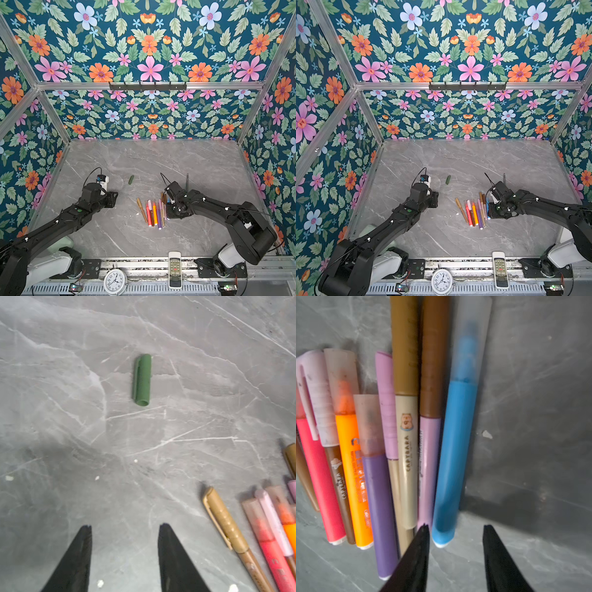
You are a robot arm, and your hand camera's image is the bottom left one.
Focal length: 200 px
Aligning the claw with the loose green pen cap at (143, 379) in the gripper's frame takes 2 centimeters right and 3 centimeters up.
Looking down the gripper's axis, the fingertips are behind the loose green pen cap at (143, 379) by 15 centimeters.
